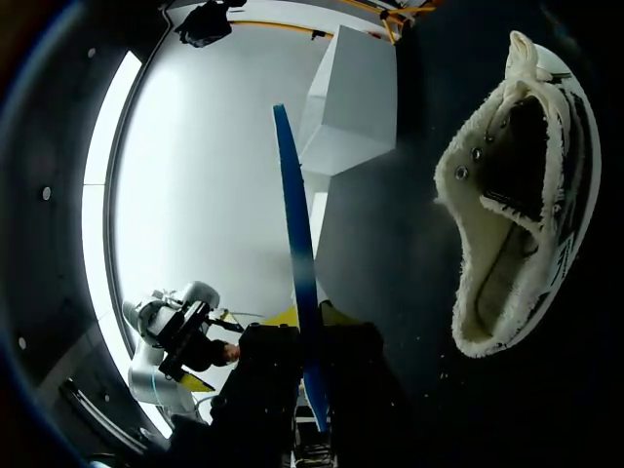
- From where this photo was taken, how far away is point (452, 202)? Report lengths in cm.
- Approximately 10.9cm.
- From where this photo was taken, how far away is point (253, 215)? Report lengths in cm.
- Approximately 152.3cm.
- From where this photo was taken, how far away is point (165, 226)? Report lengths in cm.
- Approximately 139.1cm.
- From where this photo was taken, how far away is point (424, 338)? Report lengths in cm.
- Approximately 20.2cm.
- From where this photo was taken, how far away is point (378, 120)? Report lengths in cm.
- Approximately 31.6cm.
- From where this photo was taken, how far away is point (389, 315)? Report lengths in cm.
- Approximately 28.7cm.
